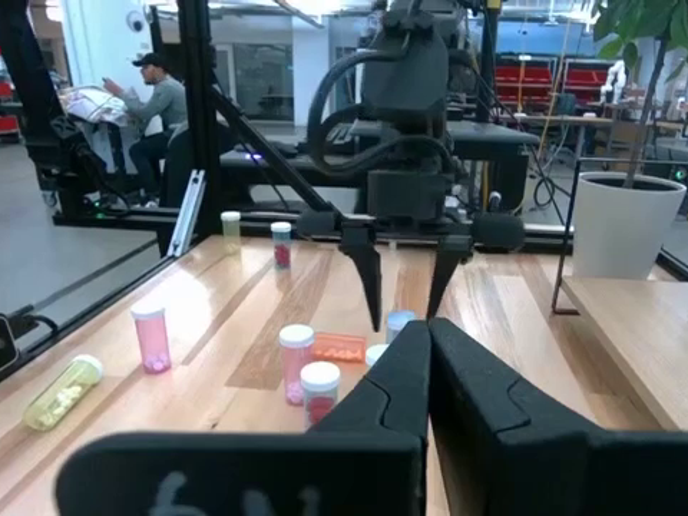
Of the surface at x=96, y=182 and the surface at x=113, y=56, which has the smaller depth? The surface at x=96, y=182.
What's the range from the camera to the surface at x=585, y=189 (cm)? 59.0 cm.
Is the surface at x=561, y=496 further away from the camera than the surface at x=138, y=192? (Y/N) N.
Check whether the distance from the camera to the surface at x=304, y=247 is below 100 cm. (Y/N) Y.
